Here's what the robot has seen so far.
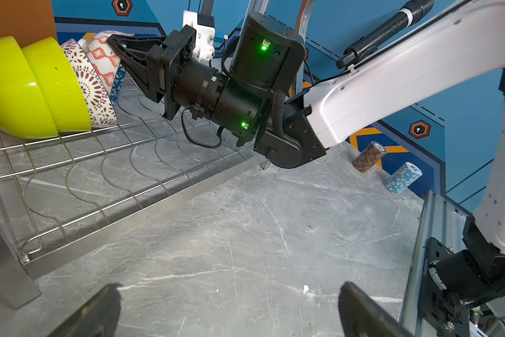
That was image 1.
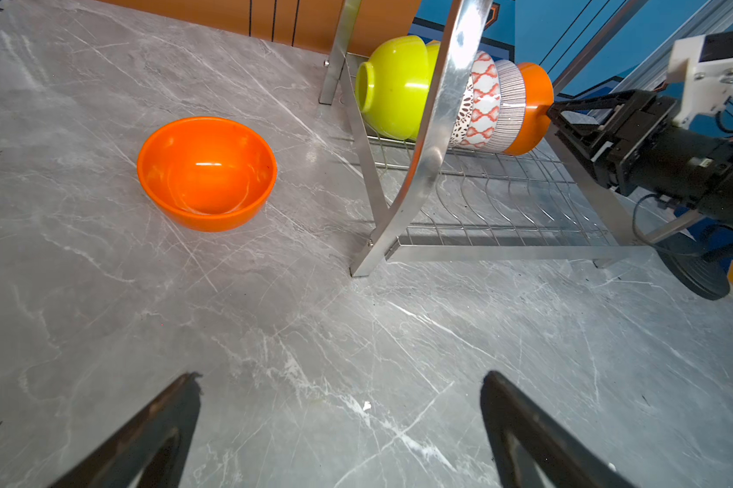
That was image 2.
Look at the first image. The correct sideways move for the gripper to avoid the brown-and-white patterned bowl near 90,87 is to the right.
